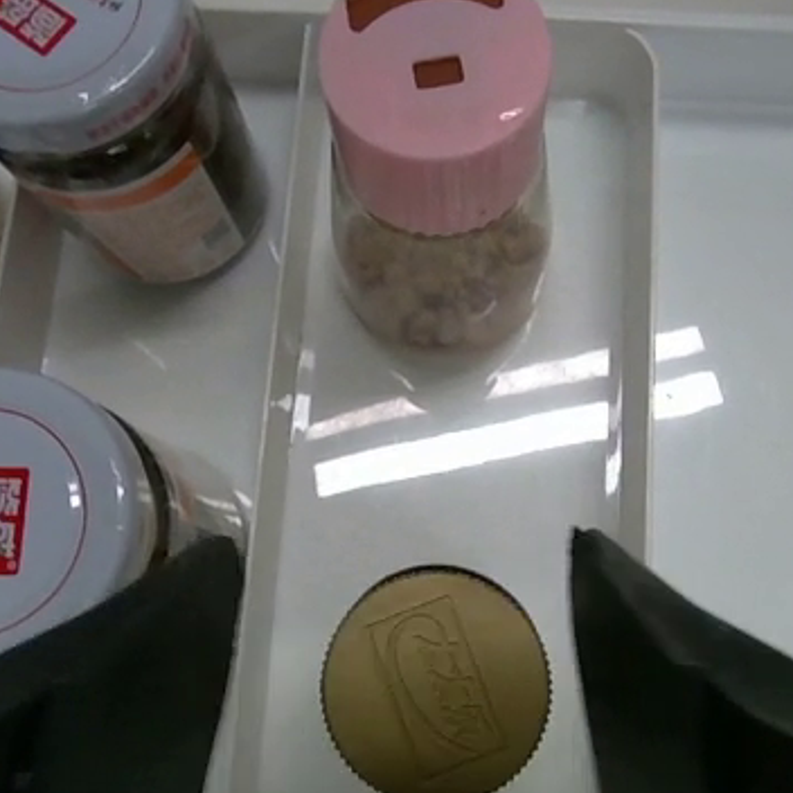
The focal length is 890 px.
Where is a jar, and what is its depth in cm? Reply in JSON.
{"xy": [57, 30], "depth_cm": 18.9}
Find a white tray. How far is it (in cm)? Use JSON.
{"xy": [769, 251], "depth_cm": 27.9}
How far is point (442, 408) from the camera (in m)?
0.269
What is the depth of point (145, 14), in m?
0.189
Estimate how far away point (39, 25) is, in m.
0.189
